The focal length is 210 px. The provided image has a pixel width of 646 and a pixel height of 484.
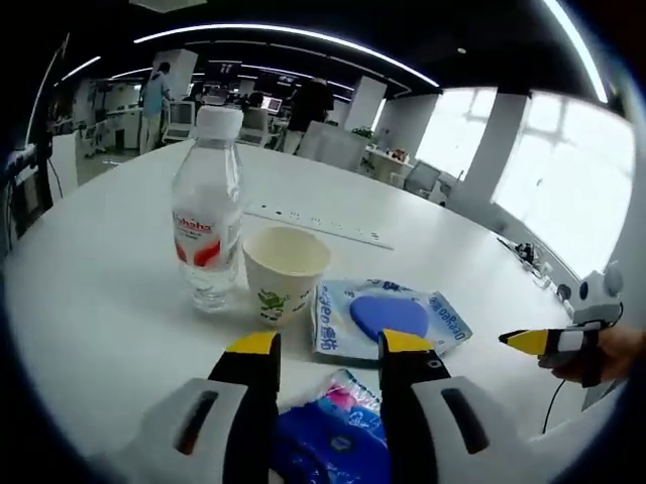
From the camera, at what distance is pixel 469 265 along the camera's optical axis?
482 millimetres

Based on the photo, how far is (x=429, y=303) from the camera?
286 mm

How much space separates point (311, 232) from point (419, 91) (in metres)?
5.58

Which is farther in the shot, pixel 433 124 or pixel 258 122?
pixel 433 124

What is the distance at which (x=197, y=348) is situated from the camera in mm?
141

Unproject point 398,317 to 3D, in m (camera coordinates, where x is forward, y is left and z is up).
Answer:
(0.238, -0.083, -0.094)

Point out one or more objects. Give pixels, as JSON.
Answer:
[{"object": "blue packet", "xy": [333, 434]}]

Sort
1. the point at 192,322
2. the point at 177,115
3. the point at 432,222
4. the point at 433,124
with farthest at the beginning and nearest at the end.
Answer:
the point at 433,124, the point at 177,115, the point at 432,222, the point at 192,322

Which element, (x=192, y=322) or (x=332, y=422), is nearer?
(x=332, y=422)

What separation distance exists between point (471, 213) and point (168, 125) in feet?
11.06

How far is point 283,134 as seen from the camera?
2594mm

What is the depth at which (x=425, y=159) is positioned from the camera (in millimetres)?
3632

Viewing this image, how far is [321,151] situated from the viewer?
56.69 inches

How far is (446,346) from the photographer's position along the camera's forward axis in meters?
0.21

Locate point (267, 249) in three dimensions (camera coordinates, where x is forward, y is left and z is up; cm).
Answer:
(18.5, 5.5, -0.9)

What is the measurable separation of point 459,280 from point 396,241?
0.560 feet

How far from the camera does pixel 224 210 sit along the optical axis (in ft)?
0.42

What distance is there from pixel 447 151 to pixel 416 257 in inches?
139.35
